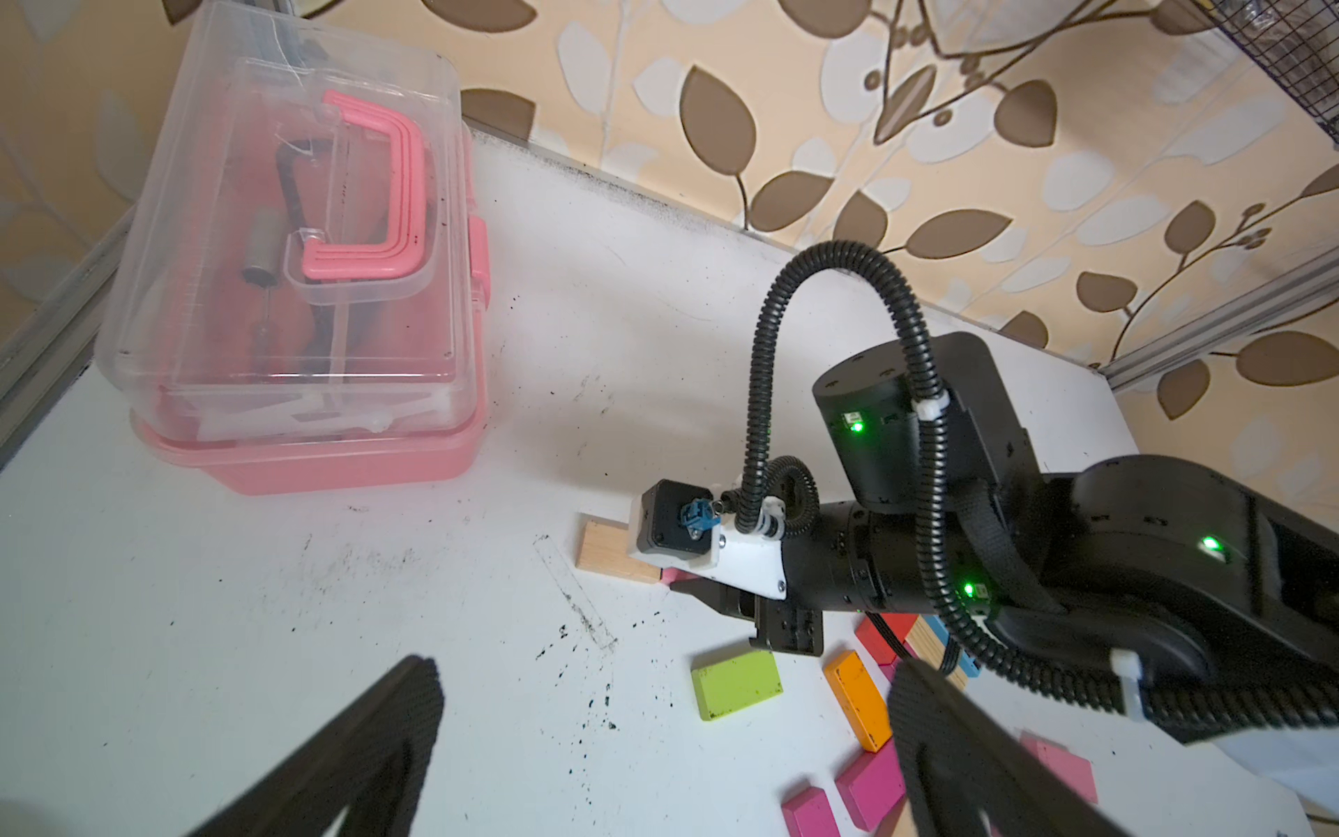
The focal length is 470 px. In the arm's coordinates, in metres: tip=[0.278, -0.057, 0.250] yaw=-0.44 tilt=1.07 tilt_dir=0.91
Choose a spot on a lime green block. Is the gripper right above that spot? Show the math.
Lime green block: at (736, 684)
Spot straight below the gripper: (523, 711)
Gap right in the image ≈ 0.138 m
Gap up in the image ≈ 0.015 m
Image right, in the arm's axes = (cos(yaw), sin(yaw)) = (cos(-0.44), sin(-0.44)) = (0.905, -0.426)
Image up, in the arm's axes = (-sin(yaw), cos(yaw)) = (0.426, 0.905)
Move = gap right · image right + gap up · image up = 0.138 · (0.905, -0.426) + 0.015 · (0.426, 0.905) = (0.131, -0.045) m
Goal = tip + move = (0.278, -0.057) + (0.131, -0.045) = (0.409, -0.102) m
Length of the move = √(0.131² + (-0.045)²) = 0.139 m
Lined up (within 0.02 m)? 0.139 ≥ 0.02, so no
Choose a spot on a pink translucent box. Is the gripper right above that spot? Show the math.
Pink translucent box: at (304, 290)
Spot straight below the gripper: (523, 711)
Gap right in the image ≈ -0.144 m
Gap up in the image ≈ 0.162 m
Image right, in the arm's axes = (cos(yaw), sin(yaw)) = (cos(-0.44), sin(-0.44)) = (0.905, -0.426)
Image up, in the arm's axes = (-sin(yaw), cos(yaw)) = (0.426, 0.905)
Move = gap right · image right + gap up · image up = -0.144 · (0.905, -0.426) + 0.162 · (0.426, 0.905) = (-0.061, 0.208) m
Goal = tip + move = (0.278, -0.057) + (-0.061, 0.208) = (0.217, 0.151) m
Length of the move = √((-0.061)² + 0.208²) = 0.217 m
Lined up (within 0.02 m)? 0.217 ≥ 0.02, so no
